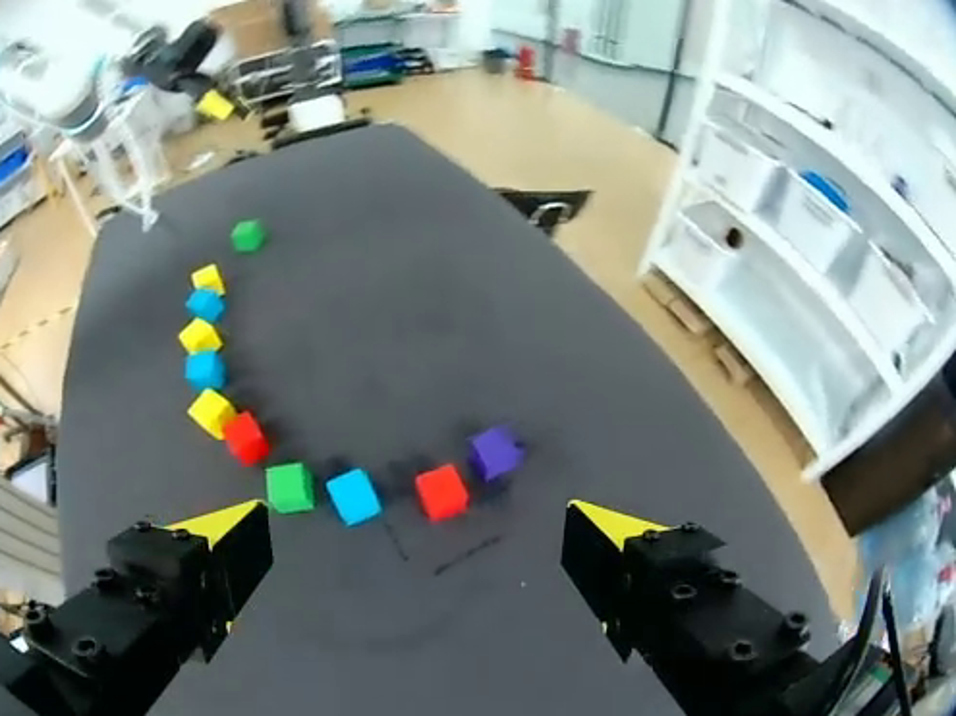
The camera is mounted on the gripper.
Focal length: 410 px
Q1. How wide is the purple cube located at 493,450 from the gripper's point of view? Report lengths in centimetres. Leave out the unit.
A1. 3.7

